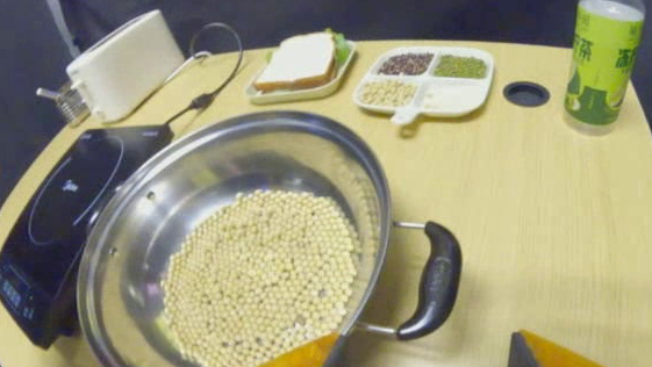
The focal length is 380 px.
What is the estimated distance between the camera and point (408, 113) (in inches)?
15.23

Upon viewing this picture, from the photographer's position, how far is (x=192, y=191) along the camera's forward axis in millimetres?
364

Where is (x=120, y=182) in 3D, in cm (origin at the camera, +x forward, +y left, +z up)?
(40.4, 25.3, 0.3)

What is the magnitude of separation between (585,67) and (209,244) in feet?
1.291

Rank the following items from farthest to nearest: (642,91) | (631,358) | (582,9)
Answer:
(642,91), (582,9), (631,358)

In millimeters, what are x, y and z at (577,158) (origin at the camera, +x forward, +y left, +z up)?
(295, -234, 30)

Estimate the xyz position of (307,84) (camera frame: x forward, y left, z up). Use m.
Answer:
(0.486, 0.030, 0.149)

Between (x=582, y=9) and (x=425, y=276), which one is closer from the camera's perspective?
(x=425, y=276)

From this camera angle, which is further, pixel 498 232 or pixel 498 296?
pixel 498 232

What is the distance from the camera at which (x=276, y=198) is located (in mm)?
347

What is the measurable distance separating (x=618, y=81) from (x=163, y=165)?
0.442 metres

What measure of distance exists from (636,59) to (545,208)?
0.489 meters

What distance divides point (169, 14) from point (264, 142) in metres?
0.748

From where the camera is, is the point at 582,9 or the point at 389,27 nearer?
the point at 582,9

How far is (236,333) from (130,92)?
607mm

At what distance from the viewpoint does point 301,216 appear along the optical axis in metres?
0.322

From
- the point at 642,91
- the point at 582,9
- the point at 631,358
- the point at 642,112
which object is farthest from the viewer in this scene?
the point at 642,91

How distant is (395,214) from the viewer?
0.319 metres

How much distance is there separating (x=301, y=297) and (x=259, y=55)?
570 mm

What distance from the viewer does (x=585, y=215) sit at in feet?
0.820

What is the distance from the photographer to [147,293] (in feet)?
0.998

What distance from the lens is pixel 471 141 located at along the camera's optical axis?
35.4cm

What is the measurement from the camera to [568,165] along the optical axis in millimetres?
292
